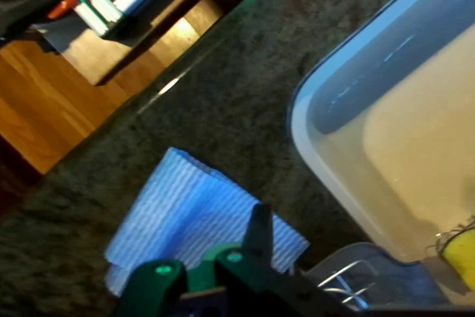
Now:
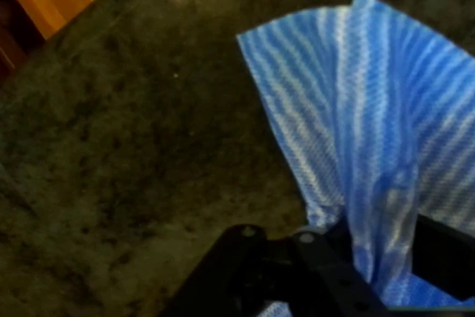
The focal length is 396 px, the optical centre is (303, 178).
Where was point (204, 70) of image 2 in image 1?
[175, 132]
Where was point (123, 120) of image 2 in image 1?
[142, 157]
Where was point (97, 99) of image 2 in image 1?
[130, 150]
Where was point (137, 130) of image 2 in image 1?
[149, 160]
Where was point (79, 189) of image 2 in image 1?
[124, 191]
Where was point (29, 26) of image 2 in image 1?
out of view
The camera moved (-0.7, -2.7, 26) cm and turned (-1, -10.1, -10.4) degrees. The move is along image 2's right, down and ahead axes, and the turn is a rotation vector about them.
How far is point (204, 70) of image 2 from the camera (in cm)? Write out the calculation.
Same point in image 1: (175, 132)
Lens distortion: small
Without the rotation = (175, 132) rotated by (1, 10.1, 10.4) degrees = (259, 111)
Disparity in x = 259 - 204 = 55 px
Pixels from centre = 259 - 303 = -44 px
Depth = (focal length * move right - pixels from centre * move ahead) / disparity = (396 * (-0.7) - (-44) * 26) / 55 = (-277.2 - (-1144)) / 55 = 866.8 / 55 = 15.8 cm
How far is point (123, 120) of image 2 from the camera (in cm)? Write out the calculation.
Same point in image 1: (142, 157)
Lens distortion: small
Without the rotation = (142, 157) rotated by (1, 10.1, 10.4) degrees = (225, 130)
Disparity in x = 225 - 123 = 102 px
Pixels from centre = 225 - 303 = -78 px
Depth = (focal length * move right - pixels from centre * move ahead) / disparity = (396 * (-0.7) - (-78) * 26) / 102 = (-277.2 - (-2028)) / 102 = 1750.8 / 102 = 17.2 cm
